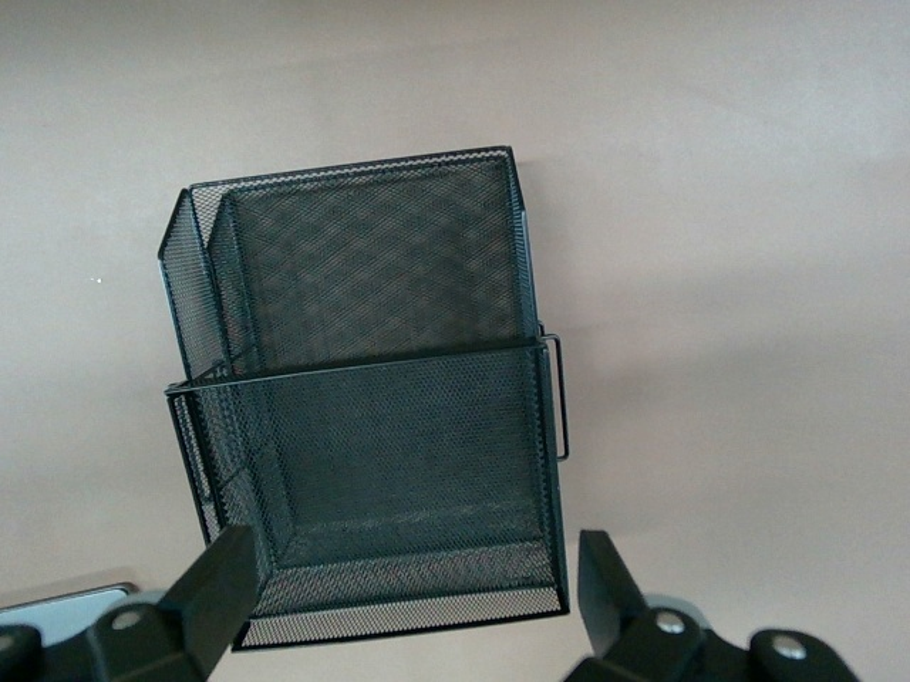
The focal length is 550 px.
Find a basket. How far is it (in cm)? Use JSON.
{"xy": [364, 415], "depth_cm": 51.4}
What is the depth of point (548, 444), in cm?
38.2
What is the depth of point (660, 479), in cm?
53.4
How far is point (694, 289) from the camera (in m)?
0.497
